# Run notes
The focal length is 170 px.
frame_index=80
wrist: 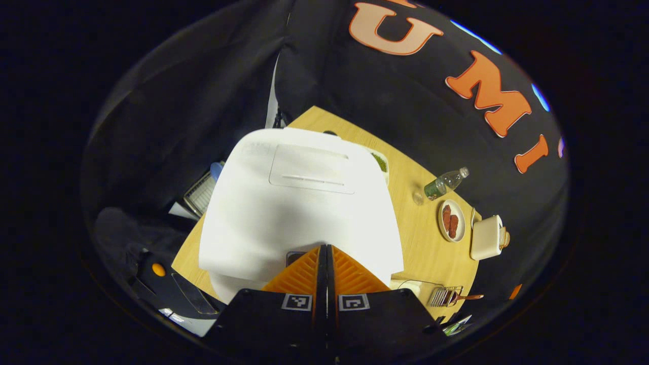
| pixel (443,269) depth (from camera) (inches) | 16 |
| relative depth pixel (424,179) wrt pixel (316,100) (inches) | -5 |
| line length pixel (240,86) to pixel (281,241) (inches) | 31 |
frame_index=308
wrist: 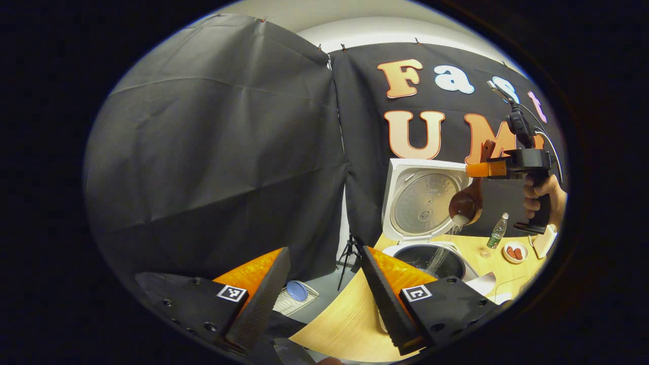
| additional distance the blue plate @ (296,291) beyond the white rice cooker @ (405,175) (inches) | 25 |
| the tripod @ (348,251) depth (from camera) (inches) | 51 |
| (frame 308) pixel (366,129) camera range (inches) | 38 |
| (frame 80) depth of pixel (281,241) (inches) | 6 |
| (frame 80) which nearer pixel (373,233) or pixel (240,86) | pixel (373,233) |
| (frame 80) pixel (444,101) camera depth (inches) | 16 |
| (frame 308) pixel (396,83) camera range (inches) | 29 |
